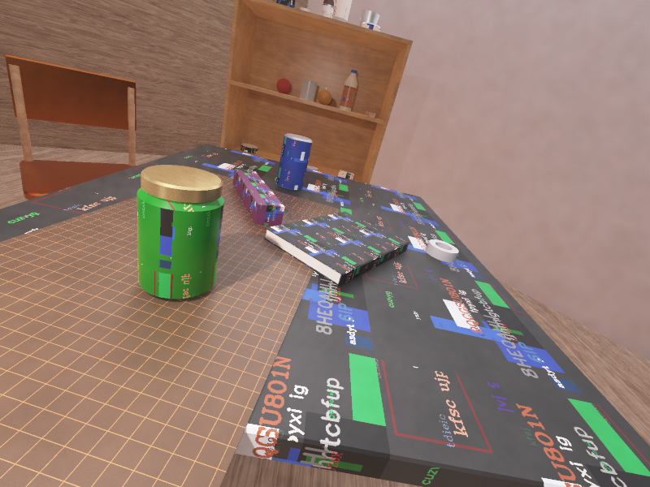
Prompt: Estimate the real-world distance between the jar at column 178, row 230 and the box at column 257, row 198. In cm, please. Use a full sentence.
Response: The distance from the jar at column 178, row 230 to the box at column 257, row 198 is 26.4 cm.

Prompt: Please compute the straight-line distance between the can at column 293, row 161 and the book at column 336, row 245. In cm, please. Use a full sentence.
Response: Measured point to point, the can at column 293, row 161 and the book at column 336, row 245 are 31.6 cm apart.

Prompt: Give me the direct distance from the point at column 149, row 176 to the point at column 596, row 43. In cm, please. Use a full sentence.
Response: The estimated distance from the point at column 596, row 43 to the point at column 149, row 176 is 282.7 cm.

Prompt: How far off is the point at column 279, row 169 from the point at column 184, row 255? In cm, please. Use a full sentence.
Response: The estimated distance from the point at column 279, row 169 to the point at column 184, row 255 is 48.5 cm.

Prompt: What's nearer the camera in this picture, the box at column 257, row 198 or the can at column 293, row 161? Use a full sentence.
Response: Looking at the box at column 257, row 198 and the can at column 293, row 161, what sits nearer the lens is the box.

